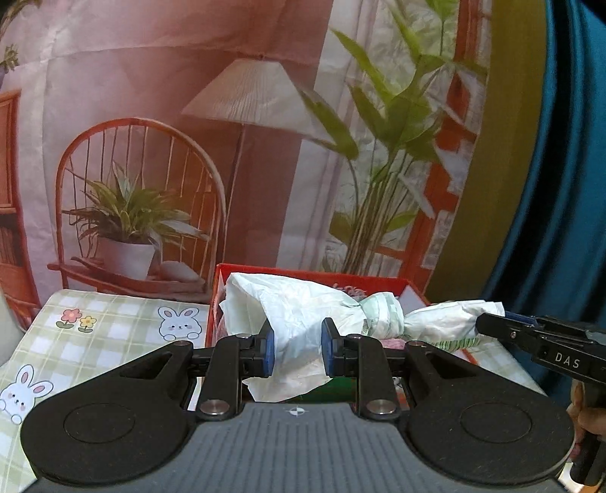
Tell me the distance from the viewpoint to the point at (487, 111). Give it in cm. 50.9
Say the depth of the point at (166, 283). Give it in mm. 567
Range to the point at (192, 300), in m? 0.590
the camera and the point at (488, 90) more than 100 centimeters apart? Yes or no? no
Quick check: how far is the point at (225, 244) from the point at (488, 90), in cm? 71.9
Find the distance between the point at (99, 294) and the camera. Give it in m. 0.439
